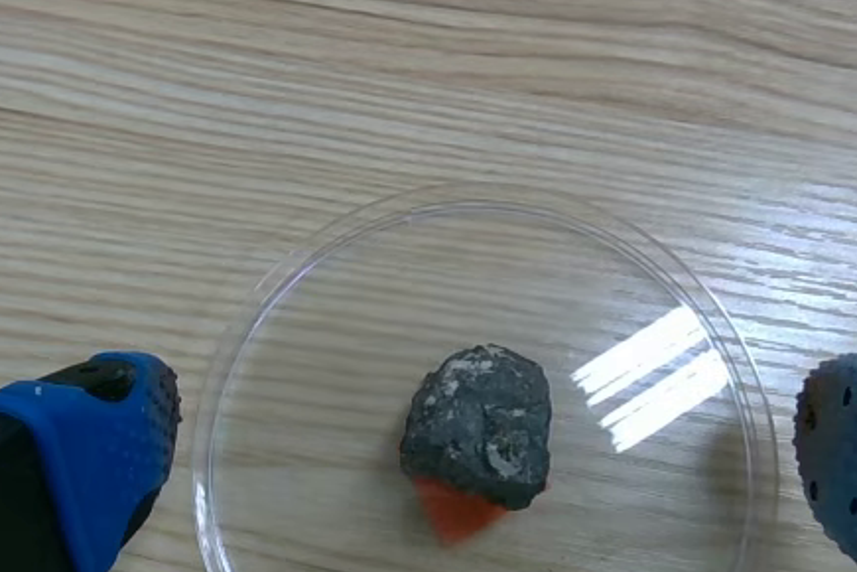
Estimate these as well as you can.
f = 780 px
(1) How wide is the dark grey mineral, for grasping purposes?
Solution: 2.2 cm
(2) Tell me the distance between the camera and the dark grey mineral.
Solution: 12.0 cm
